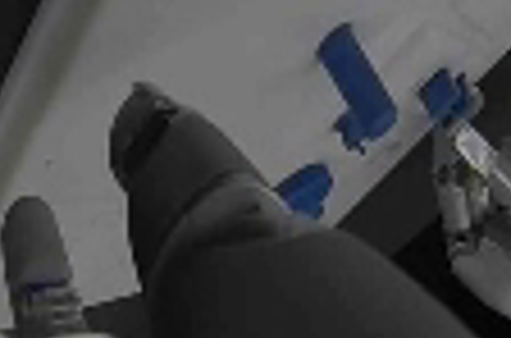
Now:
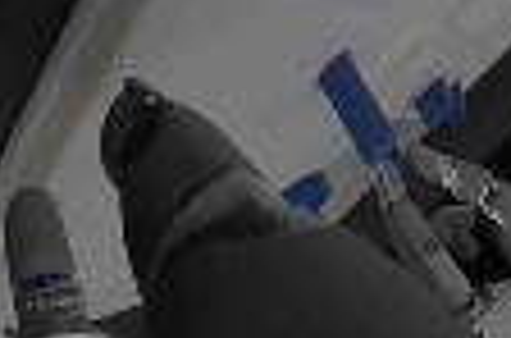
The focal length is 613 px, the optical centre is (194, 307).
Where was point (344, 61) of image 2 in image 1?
[345, 33]
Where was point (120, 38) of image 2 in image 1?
out of view
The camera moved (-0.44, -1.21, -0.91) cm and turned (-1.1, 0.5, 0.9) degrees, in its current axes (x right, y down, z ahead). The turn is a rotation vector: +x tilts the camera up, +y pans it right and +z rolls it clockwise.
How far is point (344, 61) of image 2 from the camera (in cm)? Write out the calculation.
In image 1: (345, 33)
Lens distortion: too large to triangulate
Estimated depth ≈ 23.5 cm
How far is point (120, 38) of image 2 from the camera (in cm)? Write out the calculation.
In image 1: out of view, so can't triangulate
Estimated depth ≈ 15.2 cm
